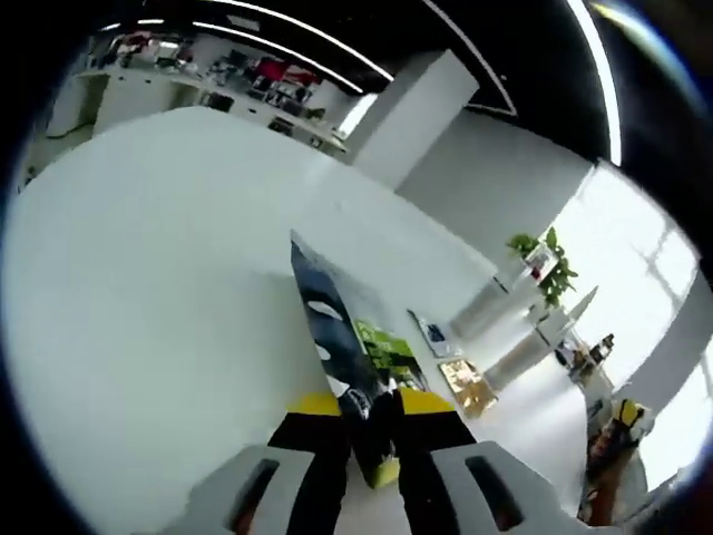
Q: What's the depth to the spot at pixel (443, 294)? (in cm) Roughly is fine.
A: 30cm from the camera.
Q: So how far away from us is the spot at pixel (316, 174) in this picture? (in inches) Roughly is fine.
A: Around 16in.
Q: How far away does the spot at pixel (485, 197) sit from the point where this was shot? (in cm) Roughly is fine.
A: About 254cm.
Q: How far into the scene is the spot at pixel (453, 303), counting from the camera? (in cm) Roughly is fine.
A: 30cm.
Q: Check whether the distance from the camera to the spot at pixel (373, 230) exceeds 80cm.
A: no
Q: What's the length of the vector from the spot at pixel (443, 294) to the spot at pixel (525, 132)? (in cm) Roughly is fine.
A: Approximately 334cm.
